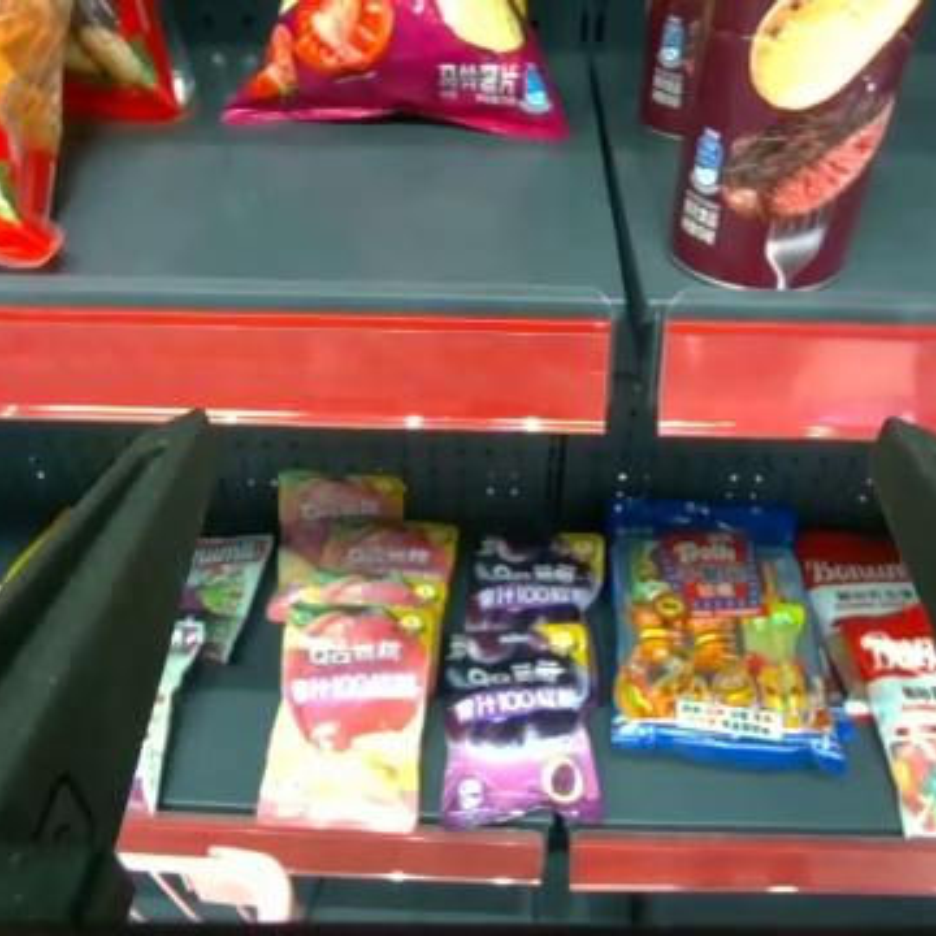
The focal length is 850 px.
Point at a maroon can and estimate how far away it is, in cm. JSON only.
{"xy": [807, 55], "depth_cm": 25.0}
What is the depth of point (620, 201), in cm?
36.4
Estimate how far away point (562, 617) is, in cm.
67.0
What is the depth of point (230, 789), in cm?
59.6
